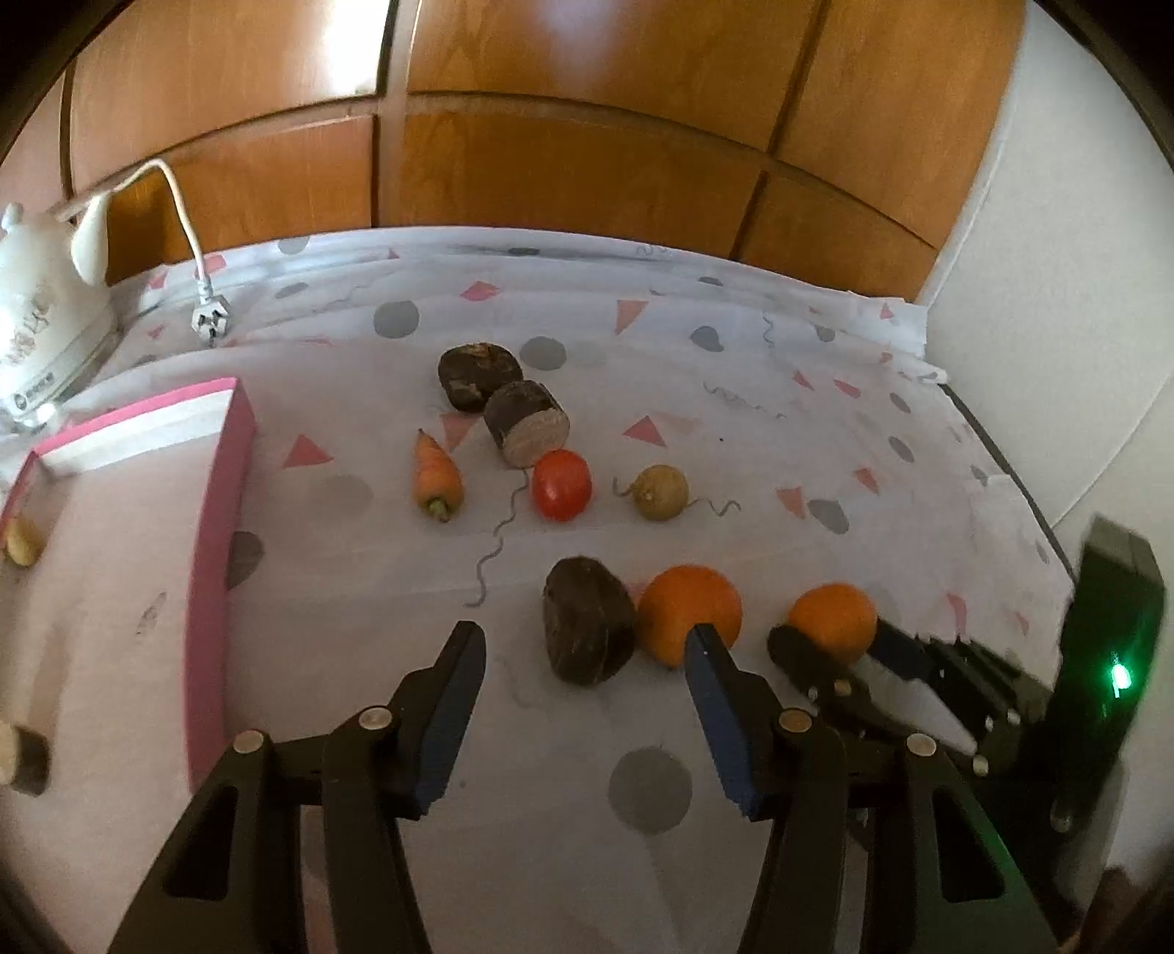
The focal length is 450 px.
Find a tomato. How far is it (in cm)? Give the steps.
Location: (560, 488)
Opposite edges: (562, 449), (562, 521)
Span in the image = 521 − 449 = 72 px
Actual span ≈ 3.0 cm
Distance = focal length × actual span ÷ span in the image = 450 × 3.0 ÷ 72 = 18.8 cm
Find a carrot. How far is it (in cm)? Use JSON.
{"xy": [438, 488], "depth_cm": 17.3}
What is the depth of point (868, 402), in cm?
35.0
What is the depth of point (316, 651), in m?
0.134
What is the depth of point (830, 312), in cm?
45.3
